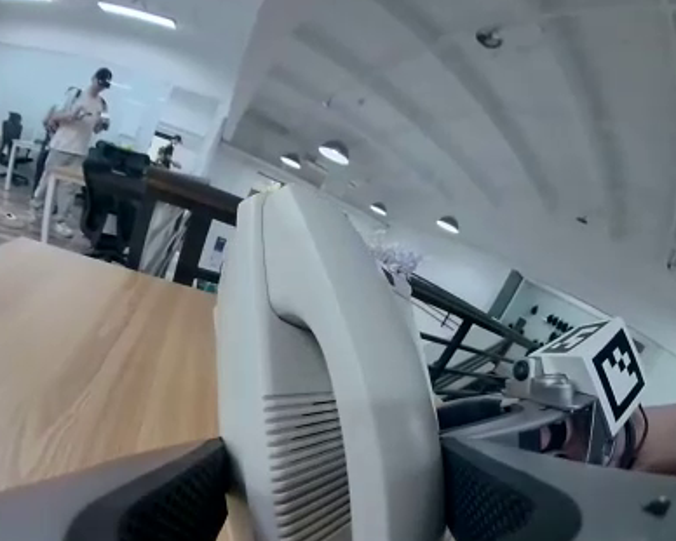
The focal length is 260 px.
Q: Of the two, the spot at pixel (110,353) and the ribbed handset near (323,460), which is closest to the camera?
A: ribbed handset near (323,460)
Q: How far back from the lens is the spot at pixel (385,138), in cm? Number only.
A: 505.5
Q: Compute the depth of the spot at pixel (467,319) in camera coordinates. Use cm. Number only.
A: 136.8
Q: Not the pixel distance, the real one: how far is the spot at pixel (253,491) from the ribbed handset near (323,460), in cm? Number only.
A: 2.9
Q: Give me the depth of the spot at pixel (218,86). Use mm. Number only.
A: 4073
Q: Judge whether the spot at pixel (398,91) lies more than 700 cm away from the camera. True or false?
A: false
